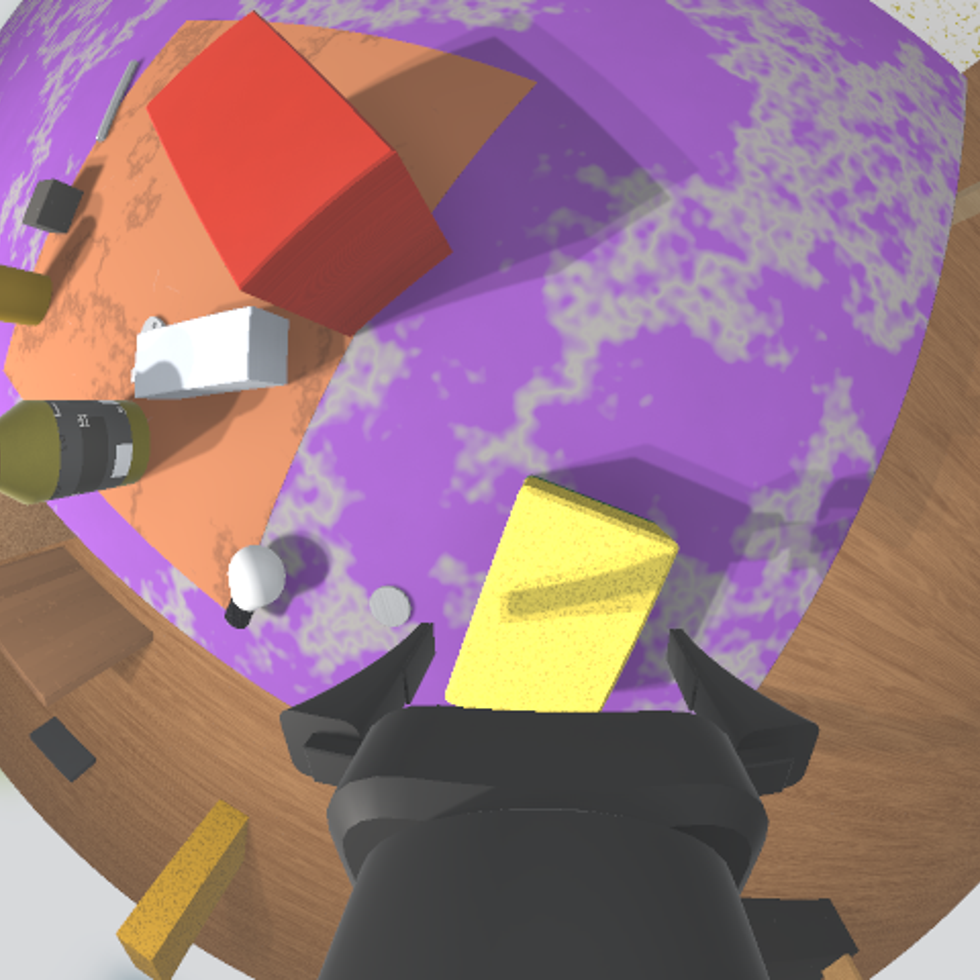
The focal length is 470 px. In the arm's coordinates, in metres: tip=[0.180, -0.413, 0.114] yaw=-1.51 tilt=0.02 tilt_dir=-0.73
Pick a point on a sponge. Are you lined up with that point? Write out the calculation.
Sponge: pixel (560, 603)
Going straight down, the gripper lands at: (550, 618)
Error right in the picture ≈ 0.003 m
Error up in the picture ≈ 0.006 m
Picture right, in the arm's axes = (cos(yaw), sin(yaw)) = (cos(-1.51), sin(-1.51)) = (0.061, -0.998)
Picture up, in the arm's axes = (-sin(yaw), cos(yaw)) = (0.998, 0.061)
Move = error right · picture right + error up · picture up = 0.003 · (0.061, -0.998) + 0.006 · (0.998, 0.061) = (0.006, -0.003) m
Goal = tip + move = (0.180, -0.413) + (0.006, -0.003) = (0.186, -0.416) m
Distance to move = √(0.006² + (-0.003)²) = 0.007 m
Lined up (within 0.02 m)? 0.007 < 0.02, so yes
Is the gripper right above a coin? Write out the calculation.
Coin: pixel (390, 605)
Going straight down, the gripper lands at: (550, 618)
Error right in the picture ≈ -0.074 m
Error up in the picture ≈ -0.015 m (measured parallel to the ground, though from here the point appears above the landing spot)
Picture right, in the arm's axes = (cos(yaw), sin(yaw)) = (cos(-1.51), sin(-1.51)) = (0.061, -0.998)
Picture up, in the arm's axes = (-sin(yaw), cos(yaw)) = (0.998, 0.061)
Move = error right · picture right + error up · picture up = -0.074 · (0.061, -0.998) + (-0.015) · (0.998, 0.061) = (-0.019, 0.073) m
Goal = tip + move = (0.180, -0.413) + (-0.019, 0.073) = (0.161, -0.340) m
Distance to move = √((-0.019)² + 0.073²) = 0.075 m
Lined up (within 0.02 m)? 0.075 ≥ 0.02, so no
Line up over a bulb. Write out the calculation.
Bulb: pixel (252, 582)
Going straight down, the gripper lands at: (550, 618)
Error right in the picture ≈ -0.133 m
Error up in the picture ≈ 0.000 m
Picture right, in the arm's axes = (cos(yaw), sin(yaw)) = (cos(-1.51), sin(-1.51)) = (0.061, -0.998)
Picture up, in the arm's axes = (-sin(yaw), cos(yaw)) = (0.998, 0.061)
Move = error right · picture right + error up · picture up = -0.133 · (0.061, -0.998) + 0.000 · (0.998, 0.061) = (-0.008, 0.133) m
Goal = tip + move = (0.180, -0.413) + (-0.008, 0.133) = (0.172, -0.280) m
Distance to move = √((-0.008)² + 0.133²) = 0.133 m
Already lined up (within 0.02 m)? 0.133 ≥ 0.02, so no
